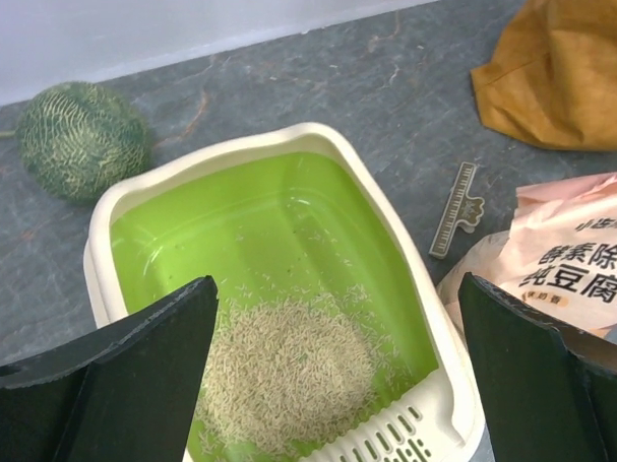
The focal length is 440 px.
Which one is more distant from the lens: point column 126, row 319 or point column 85, row 294?
=> It would be point column 85, row 294.
Which one is more distant from the lens: point column 273, row 95 or point column 244, row 240?
=> It would be point column 273, row 95.
Which one is more distant from the lens: point column 461, row 169 or point column 75, row 199?
=> It would be point column 461, row 169.
Point column 111, row 204 — depth?
=> Around 35 cm.
I'm wondering how far point column 85, row 294 is from point column 273, row 95.
=> It's about 33 cm.
Next, the distance between point column 111, row 204 and point column 244, row 240.
=> It's about 18 cm.
